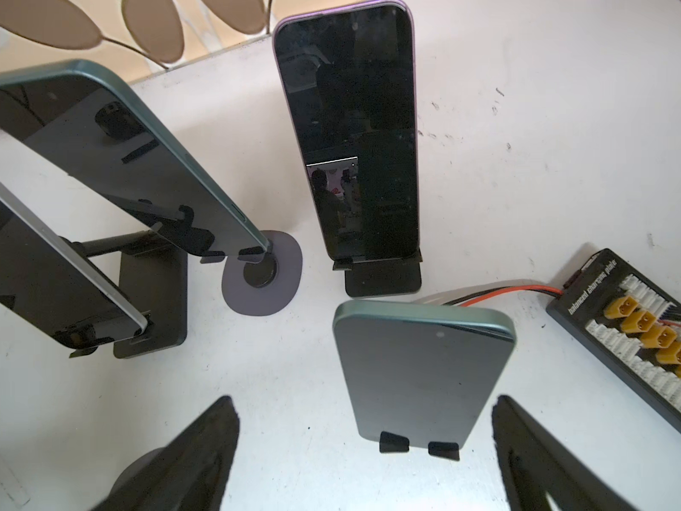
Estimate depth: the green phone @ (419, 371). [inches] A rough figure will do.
Approx. 5 in.
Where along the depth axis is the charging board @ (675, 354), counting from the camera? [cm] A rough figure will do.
Approx. 18 cm.
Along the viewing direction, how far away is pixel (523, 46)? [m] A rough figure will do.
Approx. 0.31 m.
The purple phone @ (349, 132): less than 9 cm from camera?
No.
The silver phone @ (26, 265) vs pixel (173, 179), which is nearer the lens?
Pixel (173, 179).
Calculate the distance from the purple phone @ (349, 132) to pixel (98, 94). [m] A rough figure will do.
Approx. 0.11 m.
